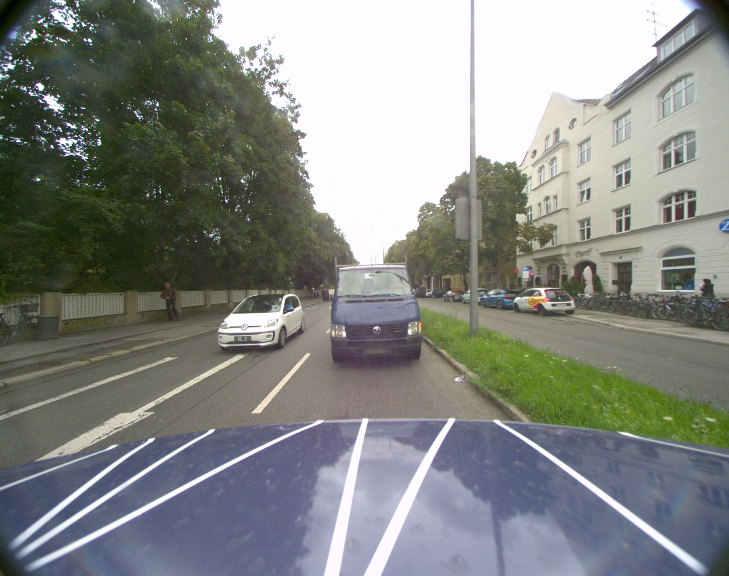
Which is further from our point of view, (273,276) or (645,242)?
(273,276)

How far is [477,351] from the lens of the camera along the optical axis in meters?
5.15

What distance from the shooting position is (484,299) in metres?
21.0

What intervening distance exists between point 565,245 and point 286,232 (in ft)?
85.1

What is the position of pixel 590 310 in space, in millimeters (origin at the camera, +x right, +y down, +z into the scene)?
(13734, 1210, 15636)

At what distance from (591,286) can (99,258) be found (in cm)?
3055

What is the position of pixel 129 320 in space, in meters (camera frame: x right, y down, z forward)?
(-10.35, 1.29, 11.22)

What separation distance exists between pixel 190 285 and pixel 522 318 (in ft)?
66.3

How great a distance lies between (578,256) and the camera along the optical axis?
2357 cm

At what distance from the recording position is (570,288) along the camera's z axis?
2204 centimetres

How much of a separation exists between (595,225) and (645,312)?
46.2 feet

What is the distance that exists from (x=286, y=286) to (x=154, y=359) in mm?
27148

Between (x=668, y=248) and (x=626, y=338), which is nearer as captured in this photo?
(x=626, y=338)

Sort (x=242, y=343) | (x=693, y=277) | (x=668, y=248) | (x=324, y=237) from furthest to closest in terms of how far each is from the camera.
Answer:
(x=324, y=237) → (x=668, y=248) → (x=693, y=277) → (x=242, y=343)

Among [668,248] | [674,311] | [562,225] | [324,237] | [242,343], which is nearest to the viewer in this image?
[242,343]

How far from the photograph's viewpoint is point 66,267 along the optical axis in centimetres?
883

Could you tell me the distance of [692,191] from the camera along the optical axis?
15.3 meters

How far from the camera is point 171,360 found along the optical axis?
6583mm

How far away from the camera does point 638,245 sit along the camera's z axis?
1844 cm

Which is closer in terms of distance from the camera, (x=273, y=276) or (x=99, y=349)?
(x=99, y=349)

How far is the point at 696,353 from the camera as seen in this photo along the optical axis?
21.4ft

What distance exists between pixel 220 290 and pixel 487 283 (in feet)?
130

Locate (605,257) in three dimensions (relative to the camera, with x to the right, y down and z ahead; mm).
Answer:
(19606, -2687, 20903)
